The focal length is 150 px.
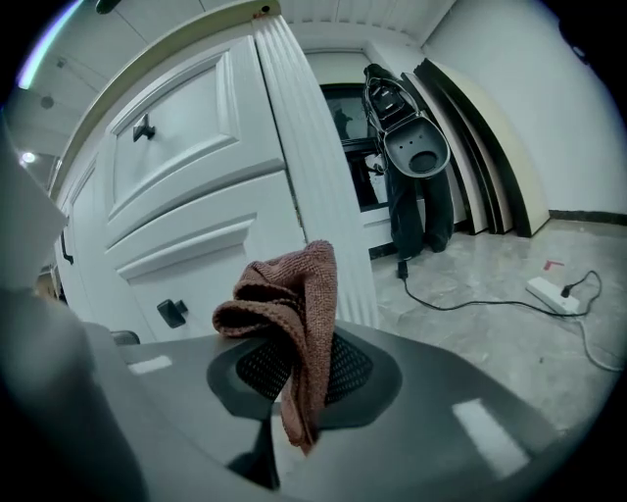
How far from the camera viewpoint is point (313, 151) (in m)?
0.108

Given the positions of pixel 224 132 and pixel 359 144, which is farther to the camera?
pixel 359 144

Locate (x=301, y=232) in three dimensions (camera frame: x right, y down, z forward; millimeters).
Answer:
(-10, -11, 116)

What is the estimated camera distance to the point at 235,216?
4.35 inches

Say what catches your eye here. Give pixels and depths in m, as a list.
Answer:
- fluted corner post (314, 186): 0.112 m

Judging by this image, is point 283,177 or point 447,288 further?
point 447,288

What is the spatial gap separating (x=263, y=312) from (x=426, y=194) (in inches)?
44.80

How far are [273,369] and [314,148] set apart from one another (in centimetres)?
15.7

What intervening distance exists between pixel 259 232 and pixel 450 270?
35.18 inches

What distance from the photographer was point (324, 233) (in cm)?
11.7

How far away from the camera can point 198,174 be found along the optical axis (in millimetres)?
103

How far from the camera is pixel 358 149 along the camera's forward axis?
1.249 metres

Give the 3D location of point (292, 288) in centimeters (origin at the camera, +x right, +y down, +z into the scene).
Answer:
(-1.2, 2.5, 8.5)

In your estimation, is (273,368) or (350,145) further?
(350,145)

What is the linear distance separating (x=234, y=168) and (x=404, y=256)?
104.4cm

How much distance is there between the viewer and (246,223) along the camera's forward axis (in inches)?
4.40

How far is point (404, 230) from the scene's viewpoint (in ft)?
2.855

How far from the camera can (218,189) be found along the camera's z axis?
0.108m
